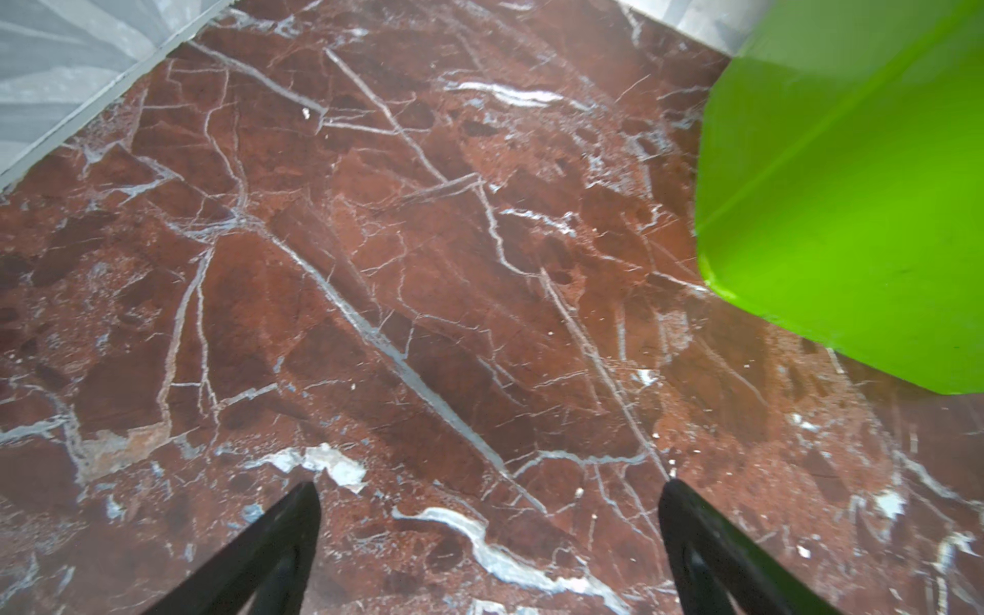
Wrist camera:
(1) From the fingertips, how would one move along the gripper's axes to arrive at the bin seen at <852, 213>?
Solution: 17.8 cm to the right / 5.0 cm up / 10.5 cm forward
